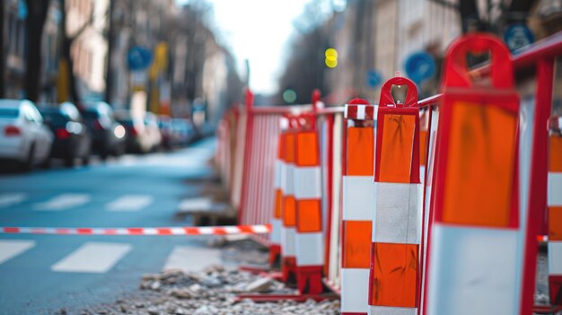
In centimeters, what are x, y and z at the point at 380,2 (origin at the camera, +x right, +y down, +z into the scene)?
(623, -976, 6650)

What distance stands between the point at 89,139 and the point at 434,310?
27450 millimetres

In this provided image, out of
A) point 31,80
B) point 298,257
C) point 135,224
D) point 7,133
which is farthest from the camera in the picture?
point 31,80

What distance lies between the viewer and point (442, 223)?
3.08 m

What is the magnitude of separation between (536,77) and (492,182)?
53 centimetres

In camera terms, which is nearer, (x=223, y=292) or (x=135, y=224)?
(x=223, y=292)

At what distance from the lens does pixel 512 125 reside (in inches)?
119

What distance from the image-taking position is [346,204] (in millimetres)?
5805

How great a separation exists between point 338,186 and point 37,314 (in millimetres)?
2114

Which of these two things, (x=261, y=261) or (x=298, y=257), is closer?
(x=298, y=257)

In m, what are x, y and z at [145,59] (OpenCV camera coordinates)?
(-5.32, -3.85, 41.62)

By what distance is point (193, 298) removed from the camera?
7.16 meters

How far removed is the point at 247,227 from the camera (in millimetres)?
8797

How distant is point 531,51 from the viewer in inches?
137

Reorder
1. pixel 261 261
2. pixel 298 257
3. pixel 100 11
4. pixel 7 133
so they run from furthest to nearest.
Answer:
pixel 100 11
pixel 7 133
pixel 261 261
pixel 298 257

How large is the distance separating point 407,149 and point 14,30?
46.6 metres

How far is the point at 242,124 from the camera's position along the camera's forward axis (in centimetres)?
1436

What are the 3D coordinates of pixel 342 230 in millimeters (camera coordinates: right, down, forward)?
(346, 409, 5945)

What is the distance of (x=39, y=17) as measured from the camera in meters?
33.9

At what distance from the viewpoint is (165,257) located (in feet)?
31.4

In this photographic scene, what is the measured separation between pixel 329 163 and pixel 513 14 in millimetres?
14067

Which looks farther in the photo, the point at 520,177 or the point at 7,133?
the point at 7,133

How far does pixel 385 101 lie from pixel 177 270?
11.5ft
